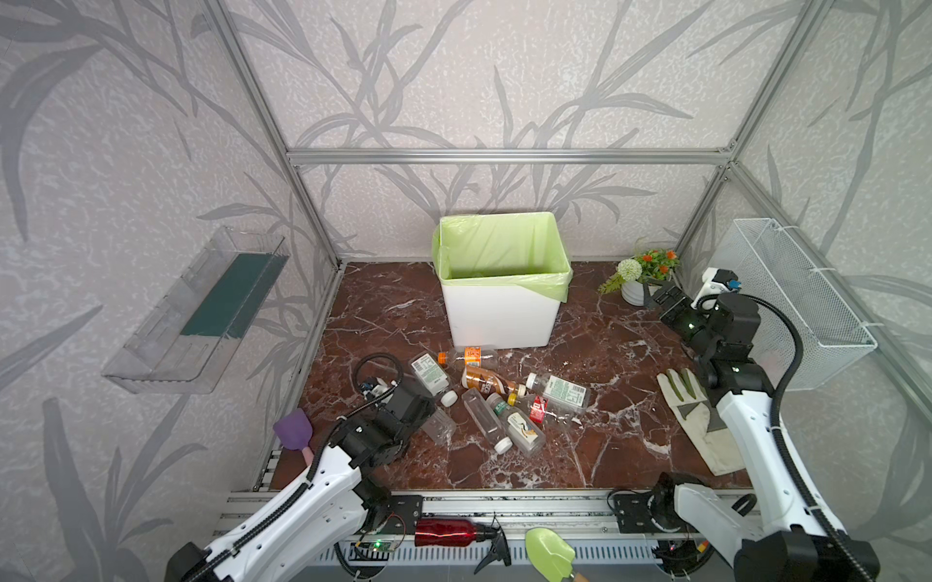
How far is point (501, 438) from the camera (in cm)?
81.0
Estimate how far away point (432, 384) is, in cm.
90.4
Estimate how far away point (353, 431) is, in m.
0.56
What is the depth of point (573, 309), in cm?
111.4
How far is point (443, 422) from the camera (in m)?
0.82
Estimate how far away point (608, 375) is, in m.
0.97
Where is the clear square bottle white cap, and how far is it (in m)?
(486, 420), 0.814 m
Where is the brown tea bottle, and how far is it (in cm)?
(473, 377), 89.4 cm
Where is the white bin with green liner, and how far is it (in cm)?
(506, 277), 76.8 cm
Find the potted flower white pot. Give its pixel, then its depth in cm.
(634, 277), 100.3 cm
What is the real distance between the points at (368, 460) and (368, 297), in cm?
68.3
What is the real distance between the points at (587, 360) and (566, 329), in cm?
11.5
